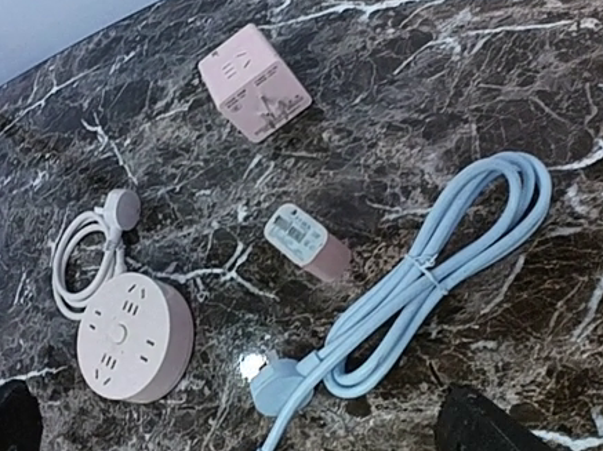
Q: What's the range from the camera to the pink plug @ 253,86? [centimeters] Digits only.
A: 34.2
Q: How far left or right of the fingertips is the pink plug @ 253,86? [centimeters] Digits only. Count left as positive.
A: -0.9
